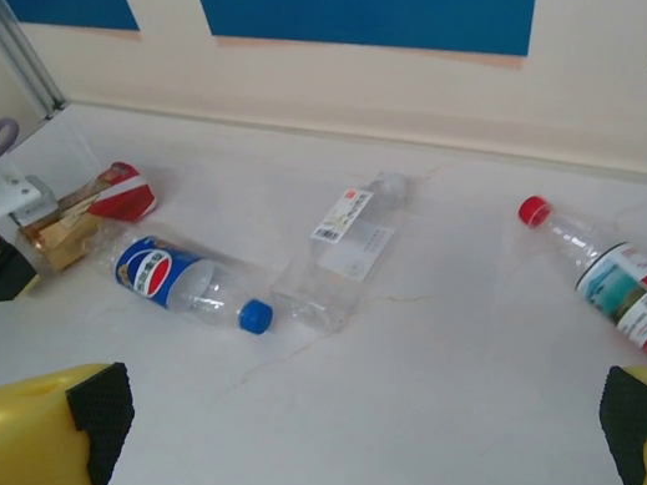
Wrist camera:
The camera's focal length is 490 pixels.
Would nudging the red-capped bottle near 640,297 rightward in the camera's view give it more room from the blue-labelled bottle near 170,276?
Yes

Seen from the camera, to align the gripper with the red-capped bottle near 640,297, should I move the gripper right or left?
Right

